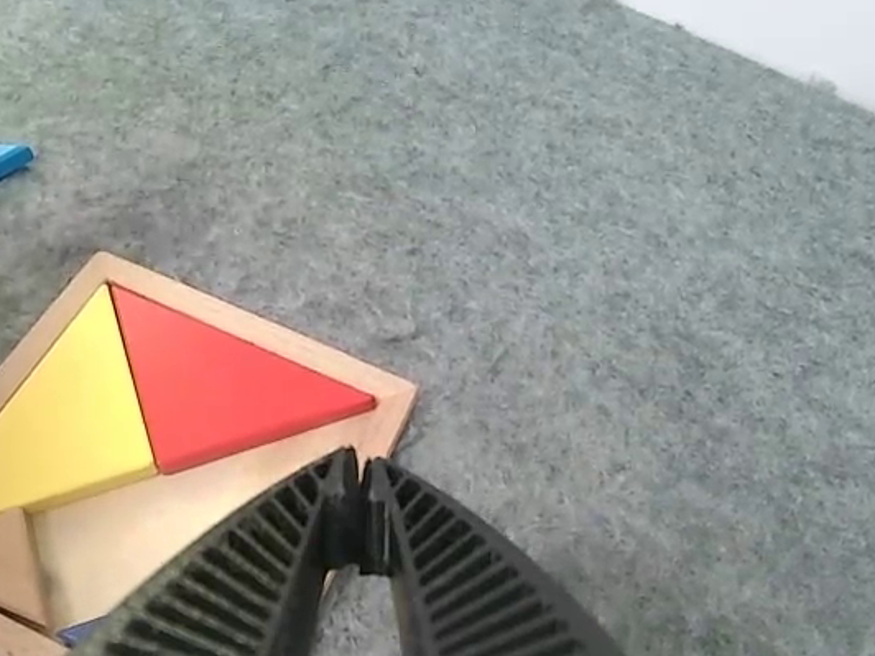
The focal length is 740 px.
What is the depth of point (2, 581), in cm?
20.1
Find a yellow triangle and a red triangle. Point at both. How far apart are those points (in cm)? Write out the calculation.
Yellow triangle: at (68, 436), depth ≈ 22.2 cm
Red triangle: at (219, 395), depth ≈ 23.3 cm
Offset across the image ≈ 4.3 cm
Depth offset = 23.3 − 22.2 = 1.1 cm
Distance = √(offset across the image² + depth offset²) = √(4.3² + 1.1²) = 4.4 cm
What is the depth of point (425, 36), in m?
0.340
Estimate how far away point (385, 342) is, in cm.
26.0
